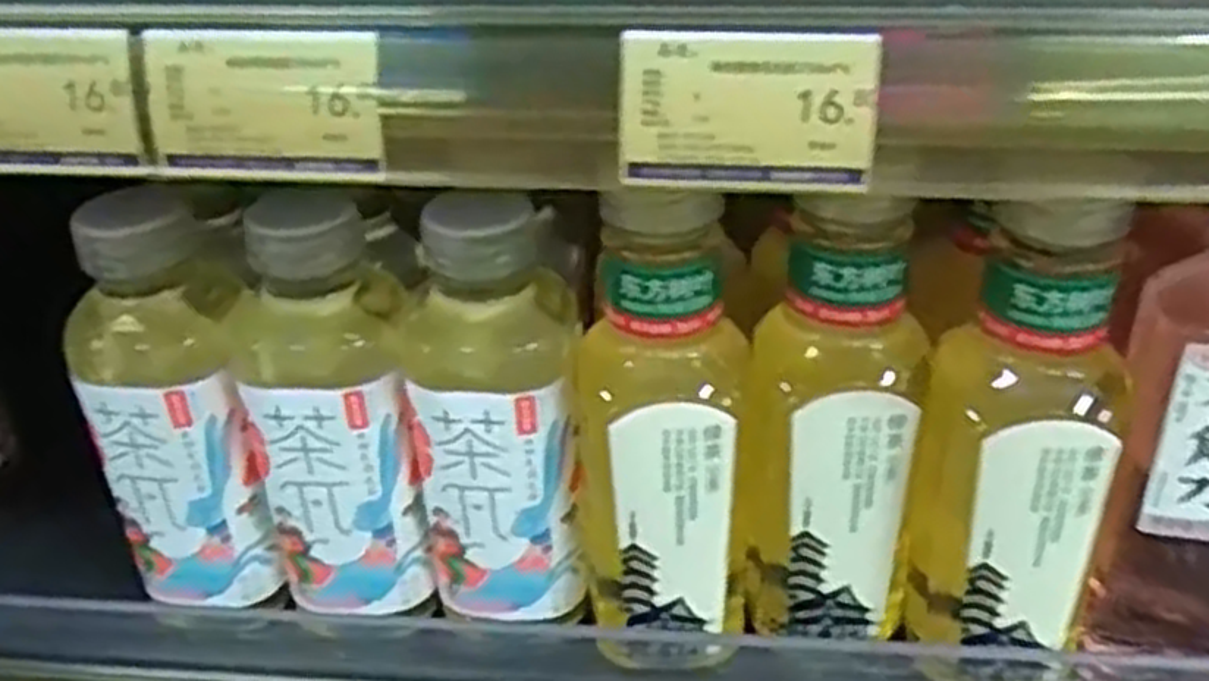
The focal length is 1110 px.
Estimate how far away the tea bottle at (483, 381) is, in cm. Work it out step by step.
Opposite edges: (491, 190), (499, 622)
Physical span: about 16.6 cm
Span in the image = sqrt((499 - 491)^2 + (622 - 190)^2) = 432 px
Distance from the camera = focal length * physical span / span in the image = 1110 * 16.6 / 432 = 42.7 cm
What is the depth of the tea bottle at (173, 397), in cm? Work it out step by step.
Opposite edges: (133, 187), (195, 605)
Physical span: about 16.5 cm
Span in the image = sqrt((195 - 133)^2 + (605 - 187)^2) = 423 px
Distance from the camera = focal length * physical span / span in the image = 1110 * 16.5 / 423 = 43.3 cm
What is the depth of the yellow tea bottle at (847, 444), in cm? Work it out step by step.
Opposite edges: (855, 196), (812, 637)
Physical span: about 16.4 cm
Span in the image = sqrt((855 - 812)^2 + (637 - 196)^2) = 443 px
Distance from the camera = focal length * physical span / span in the image = 1110 * 16.4 / 443 = 41.1 cm
